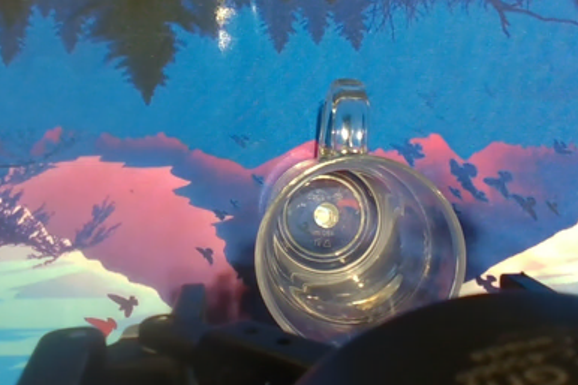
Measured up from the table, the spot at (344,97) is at eighty-five millimetres.
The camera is four hundred twenty-seven millimetres above the table.
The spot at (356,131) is ninety-one millimetres above the table.
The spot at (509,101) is zero millimetres above the table.
